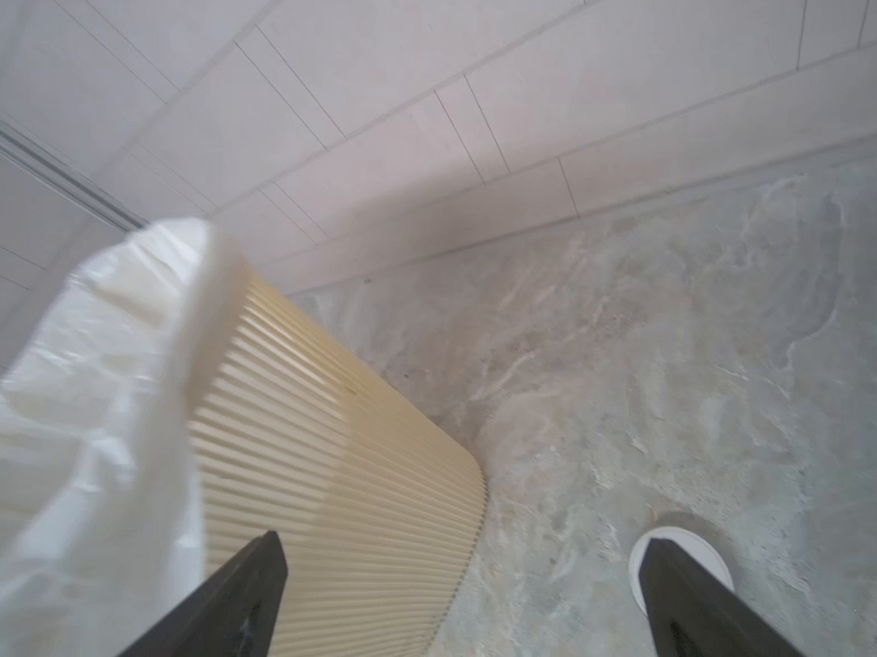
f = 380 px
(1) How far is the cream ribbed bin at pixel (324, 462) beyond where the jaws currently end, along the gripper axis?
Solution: 9.9 centimetres
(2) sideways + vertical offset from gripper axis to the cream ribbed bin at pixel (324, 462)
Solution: 7.8 centimetres to the left, 6.6 centimetres down
